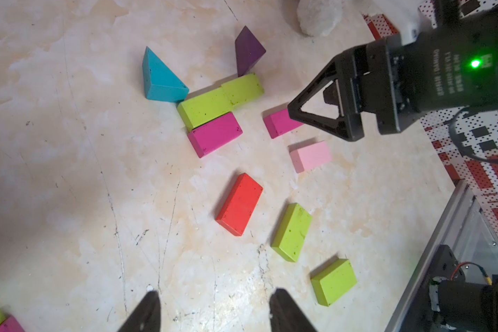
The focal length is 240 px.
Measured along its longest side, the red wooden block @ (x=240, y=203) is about 6.1cm.
